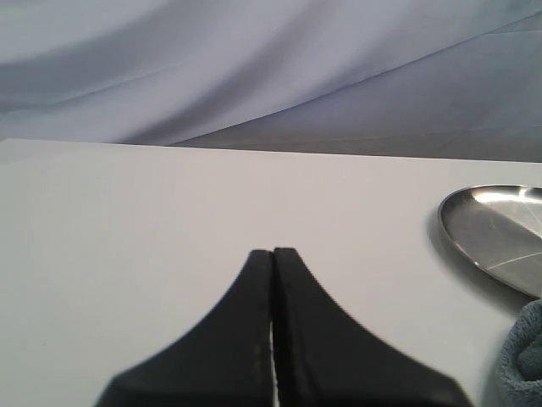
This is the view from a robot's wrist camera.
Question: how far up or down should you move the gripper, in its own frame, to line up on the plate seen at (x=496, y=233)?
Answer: 149 mm down.

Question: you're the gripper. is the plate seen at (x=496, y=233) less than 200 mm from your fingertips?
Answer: Nope.

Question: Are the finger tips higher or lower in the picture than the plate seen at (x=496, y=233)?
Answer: Lower.

